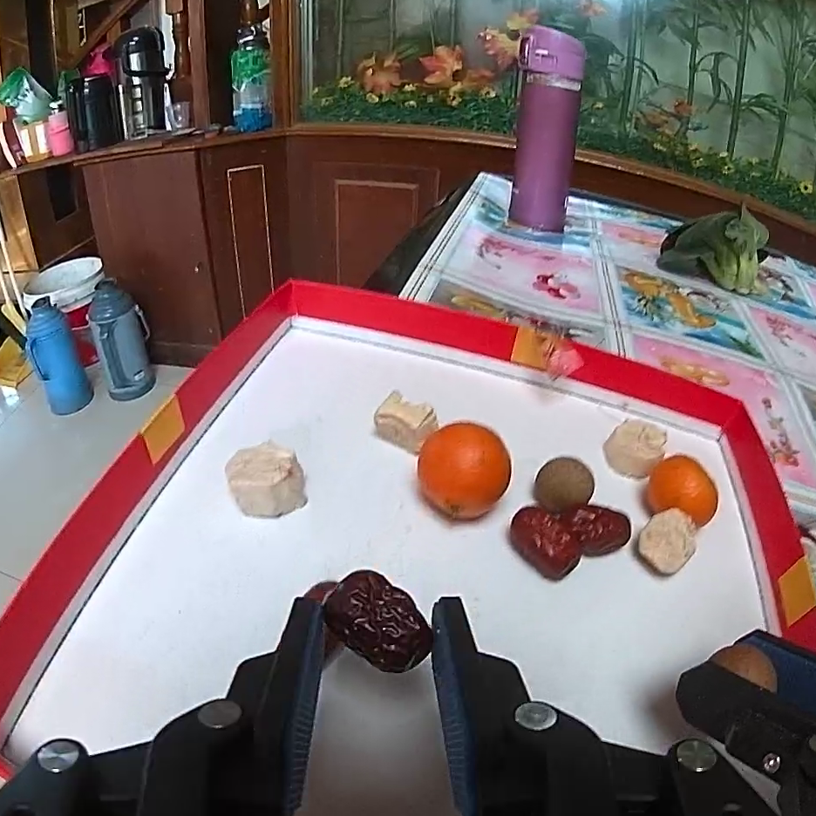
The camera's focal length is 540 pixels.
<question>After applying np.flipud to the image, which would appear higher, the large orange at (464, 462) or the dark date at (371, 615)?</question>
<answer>the dark date</answer>
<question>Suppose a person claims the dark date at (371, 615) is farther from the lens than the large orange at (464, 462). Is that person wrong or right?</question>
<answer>wrong</answer>
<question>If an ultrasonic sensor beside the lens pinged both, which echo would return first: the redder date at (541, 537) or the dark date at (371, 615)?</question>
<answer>the dark date</answer>
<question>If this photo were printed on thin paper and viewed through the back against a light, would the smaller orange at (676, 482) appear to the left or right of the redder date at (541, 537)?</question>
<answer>left</answer>
